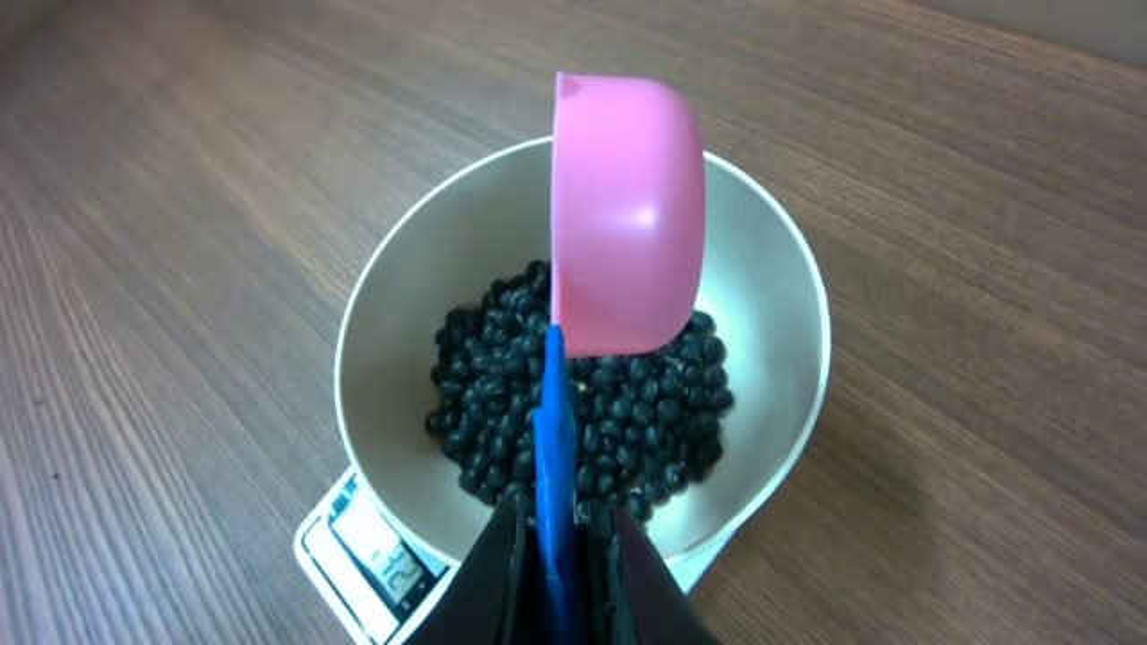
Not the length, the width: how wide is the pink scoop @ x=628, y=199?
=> roughly 3.5 cm
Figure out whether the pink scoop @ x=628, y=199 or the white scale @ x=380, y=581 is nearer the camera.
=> It looks like the pink scoop is nearer.
